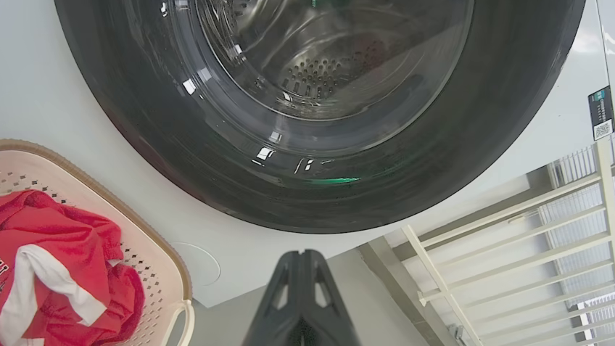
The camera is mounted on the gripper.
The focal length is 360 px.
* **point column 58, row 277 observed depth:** 328 mm
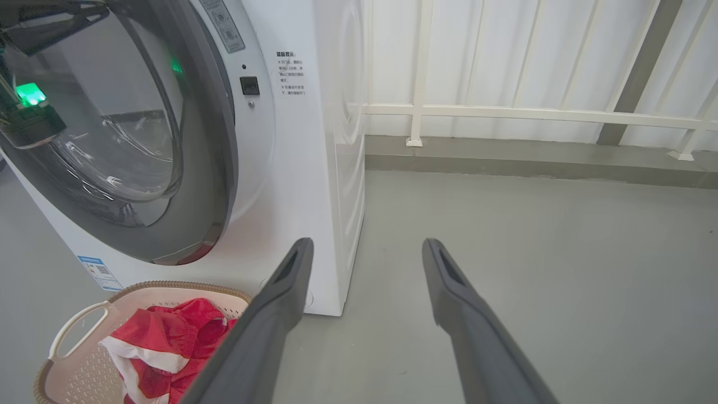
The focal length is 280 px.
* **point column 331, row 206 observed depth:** 423 mm
